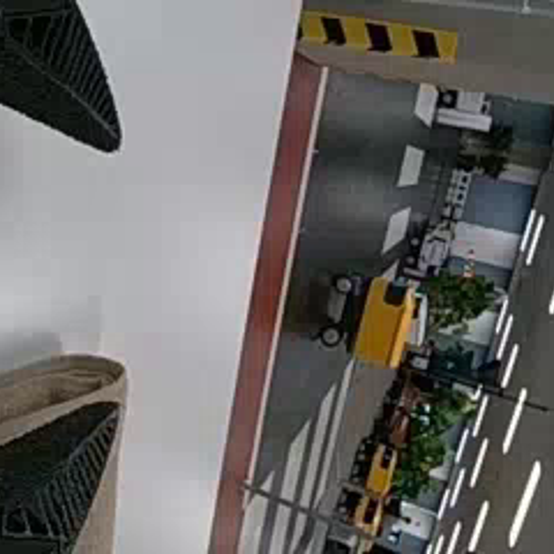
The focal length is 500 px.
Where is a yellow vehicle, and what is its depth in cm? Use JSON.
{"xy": [391, 303], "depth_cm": 434.0}
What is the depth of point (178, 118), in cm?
36.6
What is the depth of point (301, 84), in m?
2.791
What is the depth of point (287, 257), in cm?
345.5
